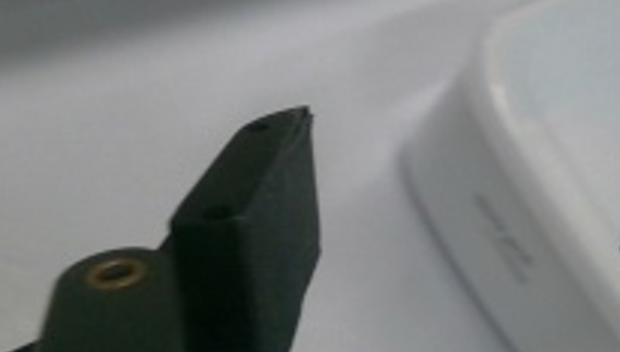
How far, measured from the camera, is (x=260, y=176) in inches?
3.55

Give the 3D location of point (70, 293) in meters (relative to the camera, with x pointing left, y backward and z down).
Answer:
(0.026, -0.078, 0.013)

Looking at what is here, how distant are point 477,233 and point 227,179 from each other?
11.6cm

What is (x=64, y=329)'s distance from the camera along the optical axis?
0.072 metres

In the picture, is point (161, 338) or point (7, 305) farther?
point (7, 305)

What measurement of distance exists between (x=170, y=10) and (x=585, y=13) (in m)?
0.131

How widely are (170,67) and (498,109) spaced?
105 mm

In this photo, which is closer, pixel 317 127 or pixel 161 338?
pixel 161 338

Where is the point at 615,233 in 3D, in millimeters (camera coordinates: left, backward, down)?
(-76, -152, 14)

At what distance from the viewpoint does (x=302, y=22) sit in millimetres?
236

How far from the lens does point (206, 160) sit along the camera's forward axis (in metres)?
0.203

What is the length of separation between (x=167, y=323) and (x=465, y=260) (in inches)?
5.72

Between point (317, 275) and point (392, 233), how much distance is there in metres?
0.030

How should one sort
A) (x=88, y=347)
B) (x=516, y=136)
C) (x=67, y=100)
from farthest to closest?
1. (x=67, y=100)
2. (x=516, y=136)
3. (x=88, y=347)

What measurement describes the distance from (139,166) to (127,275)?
0.119 m

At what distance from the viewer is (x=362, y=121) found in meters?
0.225

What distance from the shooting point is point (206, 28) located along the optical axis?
0.223 m

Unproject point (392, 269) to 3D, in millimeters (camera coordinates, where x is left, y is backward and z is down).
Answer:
(-26, -205, 29)

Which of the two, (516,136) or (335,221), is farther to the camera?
(335,221)

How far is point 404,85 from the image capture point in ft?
0.779

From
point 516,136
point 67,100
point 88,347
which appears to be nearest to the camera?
point 88,347

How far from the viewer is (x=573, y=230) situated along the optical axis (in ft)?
0.499

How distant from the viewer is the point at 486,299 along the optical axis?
201mm
